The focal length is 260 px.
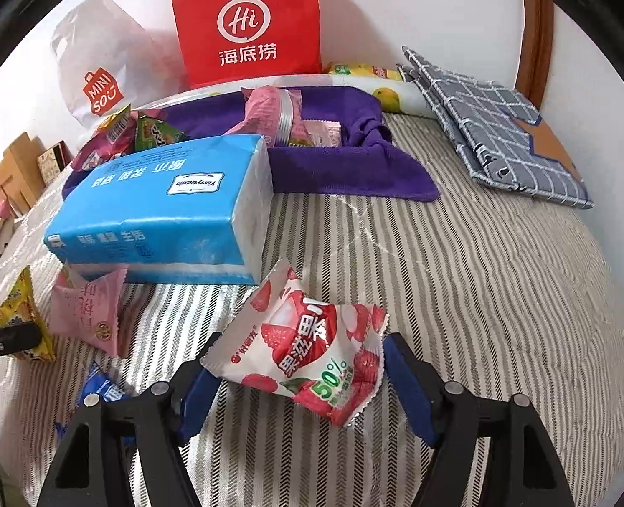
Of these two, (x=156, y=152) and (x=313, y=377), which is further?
(x=156, y=152)

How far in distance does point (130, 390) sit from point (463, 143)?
36.0 centimetres

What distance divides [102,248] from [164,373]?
0.079m

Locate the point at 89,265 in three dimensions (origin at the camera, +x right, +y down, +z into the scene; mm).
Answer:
(-148, 5, 123)

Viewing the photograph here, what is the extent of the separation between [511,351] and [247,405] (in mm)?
149

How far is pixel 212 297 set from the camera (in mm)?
139

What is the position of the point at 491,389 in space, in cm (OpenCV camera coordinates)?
(9.7, 7.0, 9.8)

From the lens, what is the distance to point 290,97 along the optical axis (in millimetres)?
174

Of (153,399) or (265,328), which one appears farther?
(265,328)

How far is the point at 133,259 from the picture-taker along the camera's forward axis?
0.121 metres

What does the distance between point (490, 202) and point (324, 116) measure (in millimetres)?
220

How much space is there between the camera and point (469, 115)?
220mm

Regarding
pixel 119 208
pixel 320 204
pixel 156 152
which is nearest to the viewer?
pixel 119 208

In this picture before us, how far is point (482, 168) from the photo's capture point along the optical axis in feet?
0.683

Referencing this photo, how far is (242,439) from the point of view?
3.51 inches

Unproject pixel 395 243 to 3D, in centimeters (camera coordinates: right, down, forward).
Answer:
(5.5, -0.7, 16.4)

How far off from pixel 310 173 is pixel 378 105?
0.196m

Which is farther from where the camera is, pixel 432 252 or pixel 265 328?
pixel 432 252

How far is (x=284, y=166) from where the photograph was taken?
7.07 inches

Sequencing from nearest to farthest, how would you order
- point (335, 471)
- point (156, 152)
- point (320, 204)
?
point (335, 471), point (156, 152), point (320, 204)

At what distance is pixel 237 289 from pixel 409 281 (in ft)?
0.331

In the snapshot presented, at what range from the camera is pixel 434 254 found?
158 mm

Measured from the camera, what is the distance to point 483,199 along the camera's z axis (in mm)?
202
